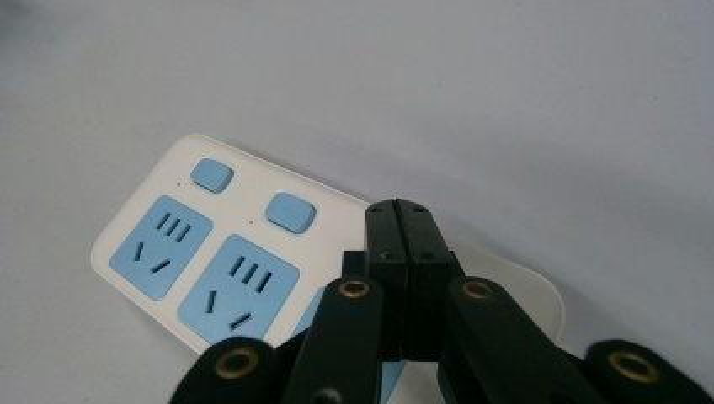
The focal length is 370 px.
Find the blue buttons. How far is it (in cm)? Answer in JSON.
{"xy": [290, 211], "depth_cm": 13.2}
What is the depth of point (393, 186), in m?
0.16
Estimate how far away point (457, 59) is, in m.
0.18
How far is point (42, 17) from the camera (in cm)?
31.9
